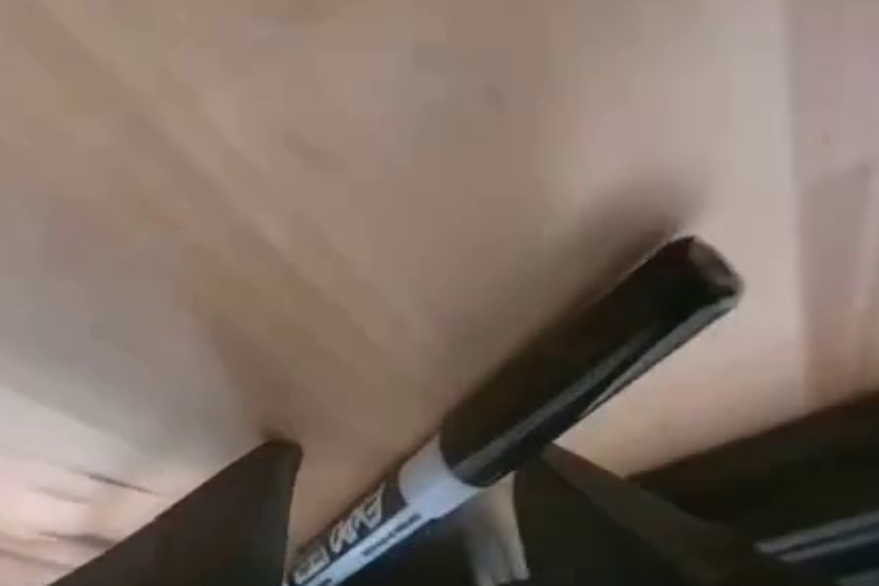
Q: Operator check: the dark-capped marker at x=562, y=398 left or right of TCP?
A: right
